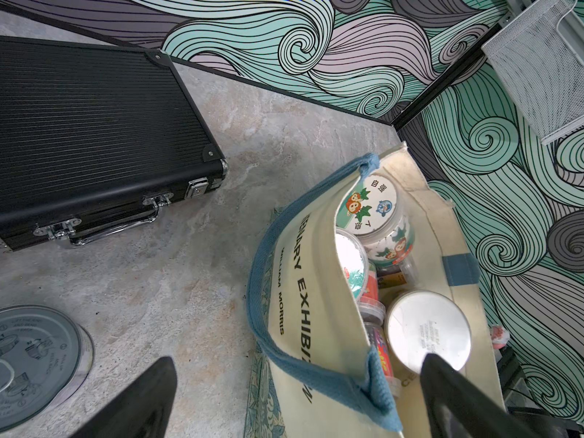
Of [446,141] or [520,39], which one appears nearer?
[520,39]

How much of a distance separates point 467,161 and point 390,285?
601mm

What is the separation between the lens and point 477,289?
315mm

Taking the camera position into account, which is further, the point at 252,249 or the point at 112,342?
the point at 252,249

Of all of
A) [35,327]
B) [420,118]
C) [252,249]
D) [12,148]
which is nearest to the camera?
[35,327]

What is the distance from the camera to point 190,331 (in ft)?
0.983

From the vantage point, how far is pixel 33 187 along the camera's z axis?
0.233 m

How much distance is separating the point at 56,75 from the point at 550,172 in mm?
949

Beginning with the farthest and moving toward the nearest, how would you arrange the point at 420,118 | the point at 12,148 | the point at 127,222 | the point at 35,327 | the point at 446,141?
the point at 420,118 → the point at 446,141 → the point at 127,222 → the point at 12,148 → the point at 35,327

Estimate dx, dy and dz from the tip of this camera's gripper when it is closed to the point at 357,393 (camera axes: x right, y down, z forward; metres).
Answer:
(0.034, 0.040, 0.041)

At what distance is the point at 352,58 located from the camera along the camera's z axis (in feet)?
2.032

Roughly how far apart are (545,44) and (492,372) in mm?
665

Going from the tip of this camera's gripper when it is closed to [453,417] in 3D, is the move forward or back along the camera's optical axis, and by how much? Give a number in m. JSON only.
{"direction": "back", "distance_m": 0.020}

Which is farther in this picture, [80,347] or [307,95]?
[307,95]

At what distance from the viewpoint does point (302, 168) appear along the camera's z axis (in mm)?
532

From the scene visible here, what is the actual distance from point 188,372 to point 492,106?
89.8 cm

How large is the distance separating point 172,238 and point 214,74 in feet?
1.132

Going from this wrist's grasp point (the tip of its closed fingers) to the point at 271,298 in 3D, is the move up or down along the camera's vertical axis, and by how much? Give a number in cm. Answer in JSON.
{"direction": "down", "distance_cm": 2.2}

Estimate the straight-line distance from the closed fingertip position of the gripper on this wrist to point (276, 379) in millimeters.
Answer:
157

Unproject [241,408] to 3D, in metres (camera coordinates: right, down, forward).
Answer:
(-0.060, 0.213, 0.292)

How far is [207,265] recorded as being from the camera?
1.124 feet

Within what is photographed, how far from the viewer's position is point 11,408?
0.531ft

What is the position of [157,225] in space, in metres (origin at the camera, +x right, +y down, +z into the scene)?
(-0.179, 0.008, 0.332)

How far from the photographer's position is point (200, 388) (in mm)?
281

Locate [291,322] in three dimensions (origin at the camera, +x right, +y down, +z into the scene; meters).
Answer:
(0.000, 0.081, 0.204)

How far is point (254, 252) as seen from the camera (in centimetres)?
38.7

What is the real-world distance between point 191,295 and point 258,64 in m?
0.490
